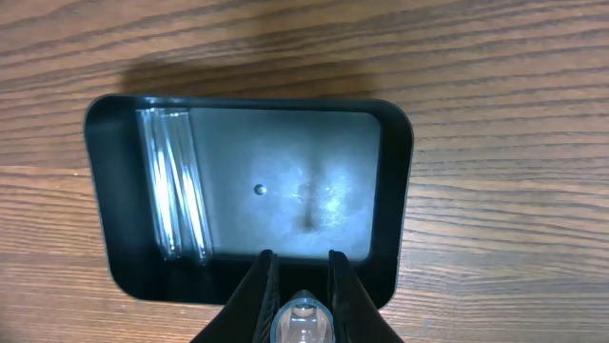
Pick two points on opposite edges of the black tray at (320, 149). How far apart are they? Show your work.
True size: about 18.5 cm
Edge pixels: (97, 197), (405, 204)
Size in pixels = sqrt((405 - 97)^2 + (204 - 197)^2) = 308 px
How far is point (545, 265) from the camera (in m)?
0.226
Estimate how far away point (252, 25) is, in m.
0.194
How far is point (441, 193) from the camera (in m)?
0.216
